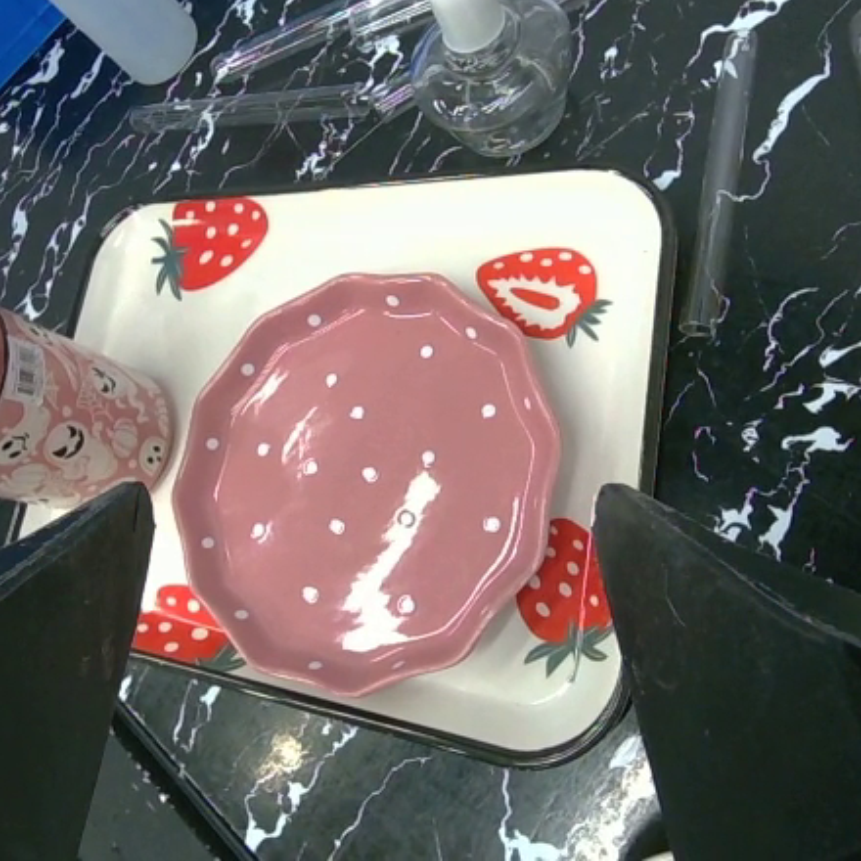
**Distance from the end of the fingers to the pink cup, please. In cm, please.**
24.0 centimeters

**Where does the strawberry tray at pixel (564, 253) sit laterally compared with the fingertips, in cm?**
9.0 centimeters to the right

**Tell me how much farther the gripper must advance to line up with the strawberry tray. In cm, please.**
20.5 centimeters

